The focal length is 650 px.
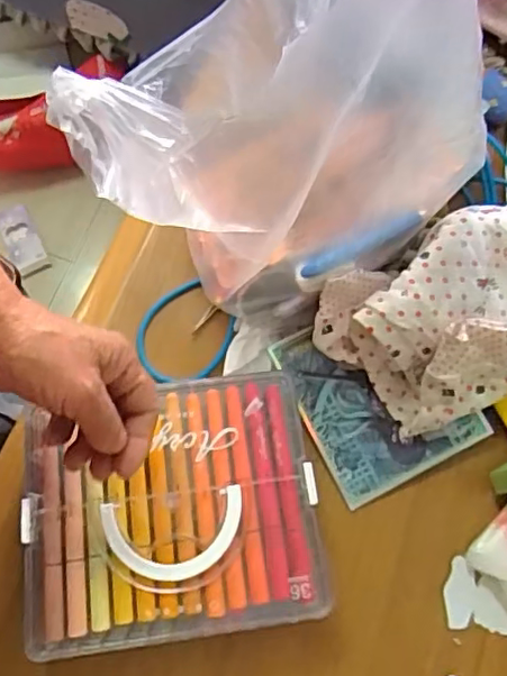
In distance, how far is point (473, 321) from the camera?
50.3 cm

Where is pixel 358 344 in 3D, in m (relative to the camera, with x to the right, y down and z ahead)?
(0.081, 0.001, 0.525)

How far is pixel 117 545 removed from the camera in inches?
18.18

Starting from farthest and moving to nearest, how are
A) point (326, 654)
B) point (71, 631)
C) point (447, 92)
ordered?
point (326, 654)
point (71, 631)
point (447, 92)

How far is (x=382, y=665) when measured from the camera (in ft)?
1.70

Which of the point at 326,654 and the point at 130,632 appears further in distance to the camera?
the point at 326,654

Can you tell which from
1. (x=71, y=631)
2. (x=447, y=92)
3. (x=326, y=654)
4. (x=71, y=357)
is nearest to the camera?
(x=71, y=357)

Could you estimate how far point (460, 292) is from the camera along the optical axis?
1.641ft

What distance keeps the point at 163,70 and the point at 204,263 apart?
17.7cm

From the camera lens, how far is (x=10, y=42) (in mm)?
1449

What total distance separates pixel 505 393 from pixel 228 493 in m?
0.23

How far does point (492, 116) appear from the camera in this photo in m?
0.63

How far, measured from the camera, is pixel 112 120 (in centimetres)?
38.3

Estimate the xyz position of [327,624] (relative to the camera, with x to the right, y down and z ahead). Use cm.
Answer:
(5.2, 20.3, 52.4)

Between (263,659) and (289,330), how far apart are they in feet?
0.78

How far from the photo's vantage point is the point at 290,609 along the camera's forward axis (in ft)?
1.56

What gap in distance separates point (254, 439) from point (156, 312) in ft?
0.47

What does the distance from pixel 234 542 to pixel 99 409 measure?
16.1 cm

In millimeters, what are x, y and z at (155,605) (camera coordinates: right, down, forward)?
(-65, 169, 457)

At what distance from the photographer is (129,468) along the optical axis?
0.40 metres

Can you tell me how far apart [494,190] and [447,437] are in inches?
9.29

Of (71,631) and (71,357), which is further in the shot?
(71,631)

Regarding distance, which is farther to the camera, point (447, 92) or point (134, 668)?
point (134, 668)
